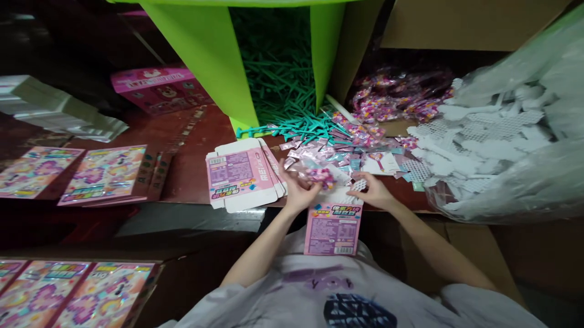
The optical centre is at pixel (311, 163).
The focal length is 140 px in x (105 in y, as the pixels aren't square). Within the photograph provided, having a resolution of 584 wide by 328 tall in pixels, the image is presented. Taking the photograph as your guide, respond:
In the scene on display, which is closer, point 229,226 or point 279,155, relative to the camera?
point 279,155

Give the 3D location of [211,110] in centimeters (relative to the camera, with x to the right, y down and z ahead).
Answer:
(-39.0, -27.1, 56.2)

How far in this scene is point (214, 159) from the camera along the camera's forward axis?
444mm

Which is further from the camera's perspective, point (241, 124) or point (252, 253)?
point (241, 124)

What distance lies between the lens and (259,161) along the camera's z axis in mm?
443

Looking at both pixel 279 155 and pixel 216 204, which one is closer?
pixel 216 204

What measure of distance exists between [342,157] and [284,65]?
0.46 m

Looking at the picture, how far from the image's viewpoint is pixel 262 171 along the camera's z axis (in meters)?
0.43

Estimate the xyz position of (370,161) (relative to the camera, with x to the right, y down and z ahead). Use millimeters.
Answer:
(182, -6, 449)

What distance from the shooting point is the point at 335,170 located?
0.44m

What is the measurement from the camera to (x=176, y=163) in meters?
0.45

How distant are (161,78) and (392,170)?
2.665 feet

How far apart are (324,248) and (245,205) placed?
0.808 ft

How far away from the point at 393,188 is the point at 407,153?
0.576ft

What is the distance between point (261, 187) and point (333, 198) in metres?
0.20

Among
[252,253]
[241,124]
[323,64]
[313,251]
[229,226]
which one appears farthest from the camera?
[229,226]

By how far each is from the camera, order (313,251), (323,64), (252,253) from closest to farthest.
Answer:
1. (252,253)
2. (313,251)
3. (323,64)

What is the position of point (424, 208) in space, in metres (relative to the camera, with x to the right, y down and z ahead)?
(0.323, 0.170, 0.414)

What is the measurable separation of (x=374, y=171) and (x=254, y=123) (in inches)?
17.12

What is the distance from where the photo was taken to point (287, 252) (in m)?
0.39

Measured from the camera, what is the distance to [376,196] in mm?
322

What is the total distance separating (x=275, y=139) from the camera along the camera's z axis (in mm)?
504

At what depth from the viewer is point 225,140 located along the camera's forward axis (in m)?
0.49
